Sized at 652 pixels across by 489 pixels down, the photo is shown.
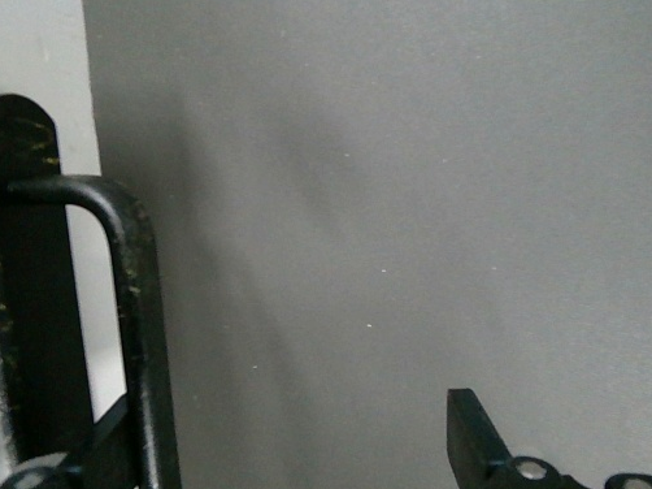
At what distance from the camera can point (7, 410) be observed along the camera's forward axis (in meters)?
0.136

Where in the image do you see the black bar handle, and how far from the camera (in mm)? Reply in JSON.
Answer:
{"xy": [137, 345], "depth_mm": 122}

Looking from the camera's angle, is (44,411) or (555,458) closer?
(44,411)

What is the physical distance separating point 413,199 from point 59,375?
18.3cm

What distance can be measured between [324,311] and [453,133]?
120mm

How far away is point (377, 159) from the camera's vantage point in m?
0.265

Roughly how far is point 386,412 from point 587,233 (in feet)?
0.482

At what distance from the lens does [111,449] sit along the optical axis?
0.126m

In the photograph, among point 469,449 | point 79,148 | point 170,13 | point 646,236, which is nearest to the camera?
point 469,449

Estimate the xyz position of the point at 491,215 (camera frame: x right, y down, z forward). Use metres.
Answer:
(0.086, -0.015, 0.260)

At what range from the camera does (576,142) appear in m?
0.247

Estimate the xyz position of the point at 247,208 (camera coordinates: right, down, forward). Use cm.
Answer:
(-4.4, -2.0, 28.2)

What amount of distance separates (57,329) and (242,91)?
0.553 ft

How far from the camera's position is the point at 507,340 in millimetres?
270

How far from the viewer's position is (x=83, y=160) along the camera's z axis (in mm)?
161

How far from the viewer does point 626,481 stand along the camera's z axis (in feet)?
0.329

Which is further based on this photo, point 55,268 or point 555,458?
point 555,458

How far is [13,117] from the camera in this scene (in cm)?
13.7
